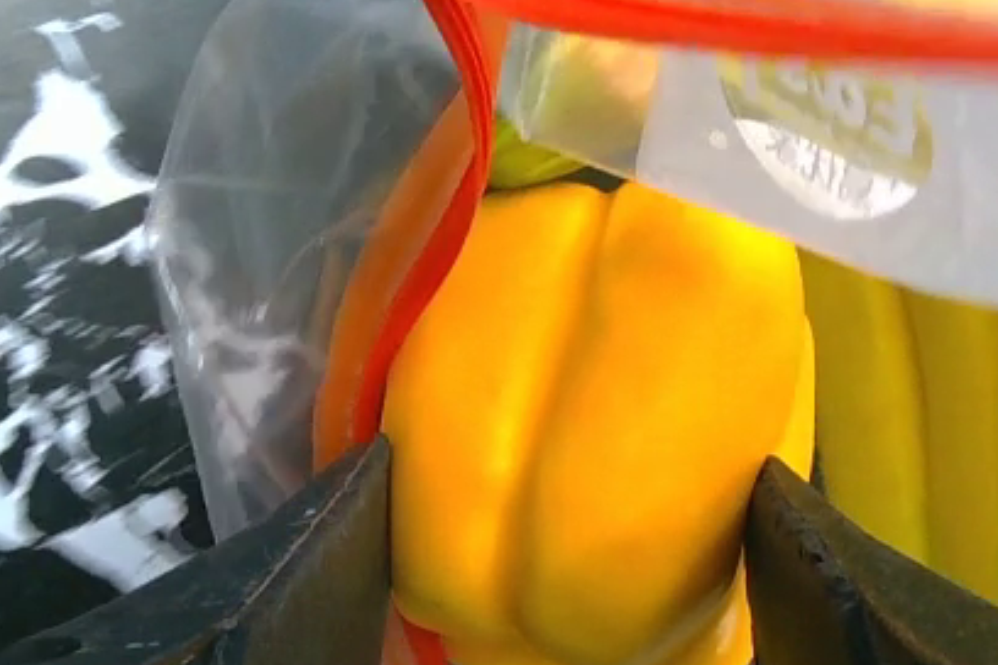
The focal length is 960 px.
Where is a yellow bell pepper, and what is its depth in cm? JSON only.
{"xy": [607, 367], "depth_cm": 13.3}
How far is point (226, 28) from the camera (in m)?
0.16
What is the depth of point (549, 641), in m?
0.13
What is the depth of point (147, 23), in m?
0.16
